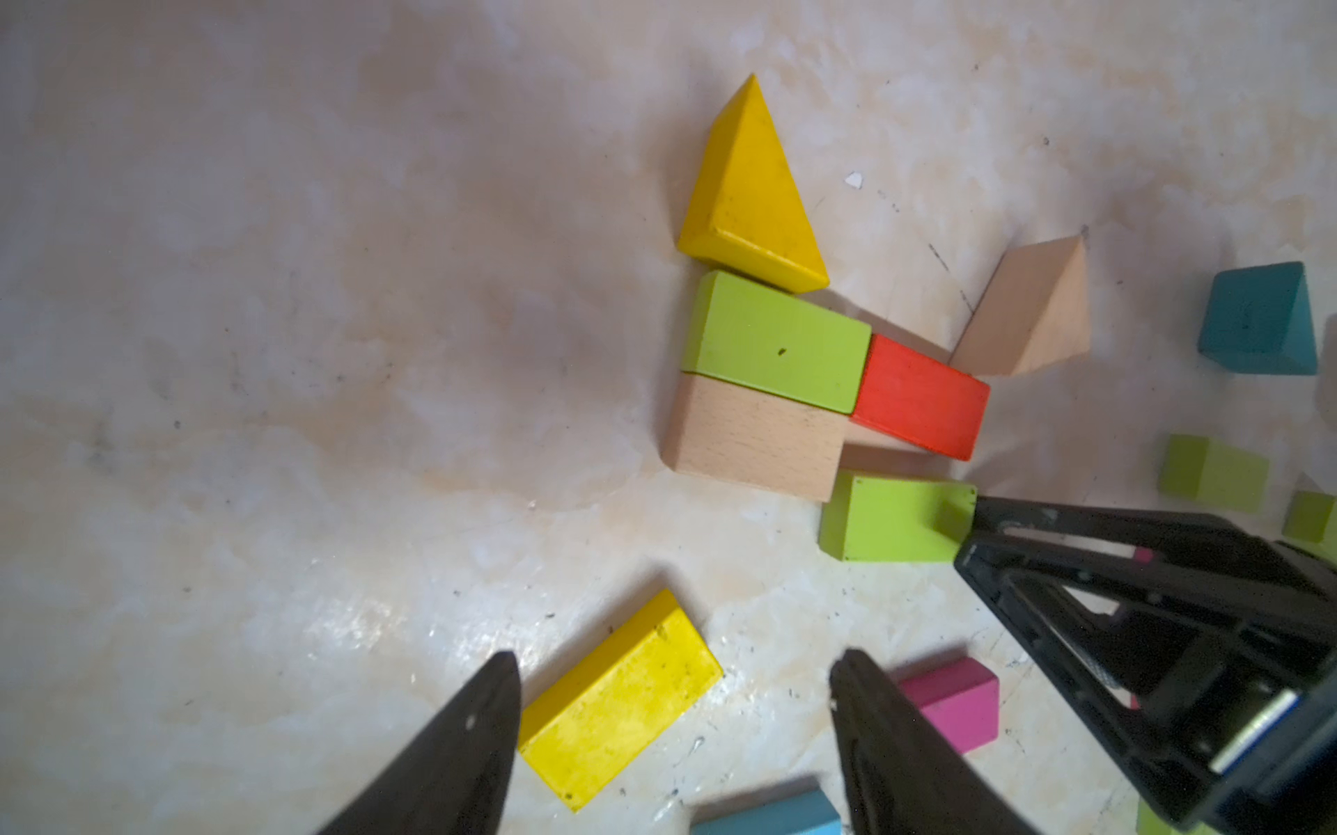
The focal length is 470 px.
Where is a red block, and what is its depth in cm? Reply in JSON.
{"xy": [921, 401], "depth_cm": 17.1}
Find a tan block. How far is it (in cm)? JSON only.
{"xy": [745, 436], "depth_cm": 15.0}
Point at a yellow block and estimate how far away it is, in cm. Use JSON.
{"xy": [624, 694], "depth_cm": 14.6}
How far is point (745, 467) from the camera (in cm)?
15.1
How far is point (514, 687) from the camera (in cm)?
9.4
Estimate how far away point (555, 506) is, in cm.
14.8
